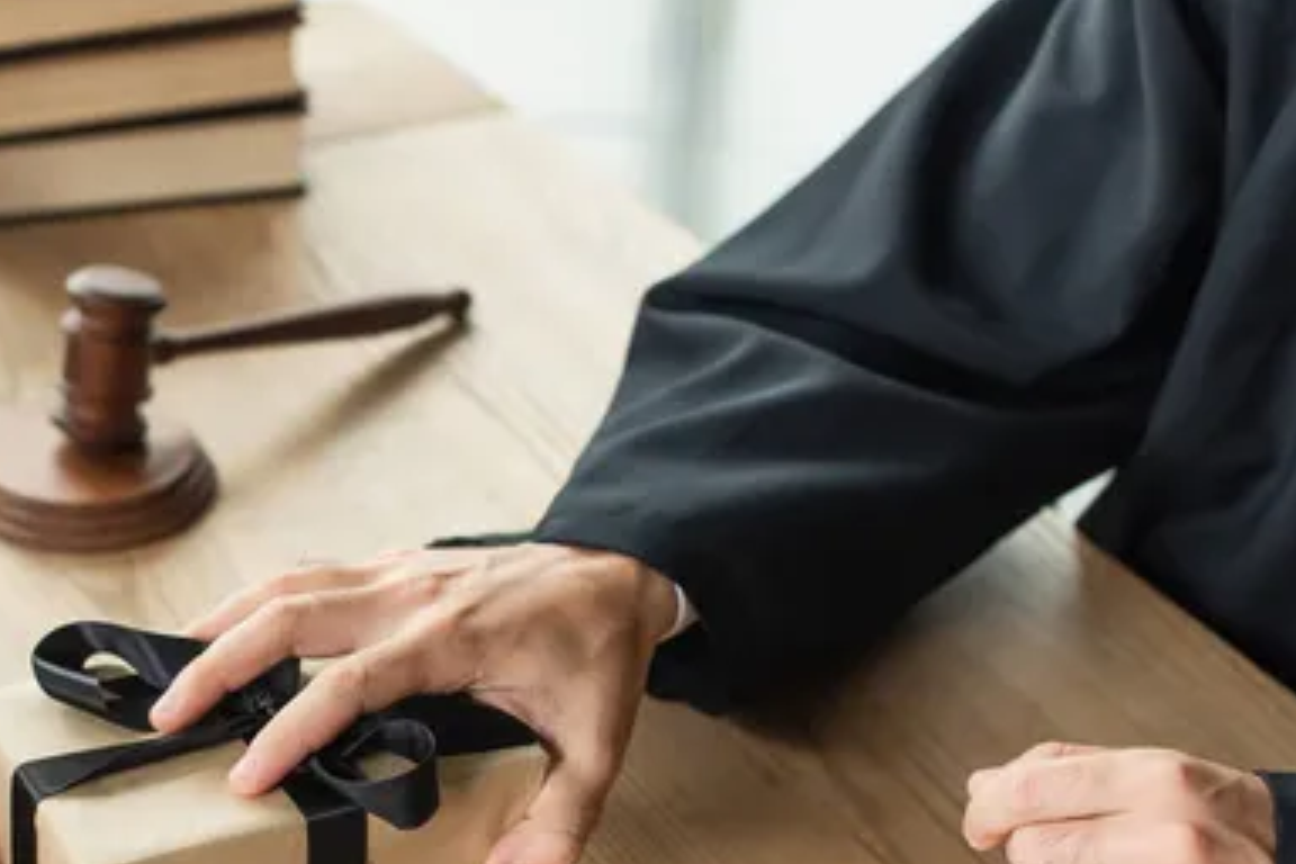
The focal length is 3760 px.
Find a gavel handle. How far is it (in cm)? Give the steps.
Location: (315, 325)
Edges: (153, 349), (470, 302)
Size in pixels = √((470 − 153)² + (349 − 302)²) = 320 px
True size ≈ 12.4 cm
Distance = focal length × true size / size in pixels = 3760 × 12.4 / 320 = 145.7 cm
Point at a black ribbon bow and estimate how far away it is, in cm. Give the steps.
Location: (308, 788)
Edges: (32, 666), (410, 828)
Size in pixels = √((410 − 32)² + (828 − 666)²) = 411 px
True size ≈ 12.1 cm
Distance = focal length × true size / size in pixels = 3760 × 12.1 / 411 = 110.7 cm
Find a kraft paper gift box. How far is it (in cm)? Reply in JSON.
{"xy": [258, 862], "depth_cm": 107.6}
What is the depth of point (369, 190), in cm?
160.7
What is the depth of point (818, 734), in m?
1.252
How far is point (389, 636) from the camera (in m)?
1.160
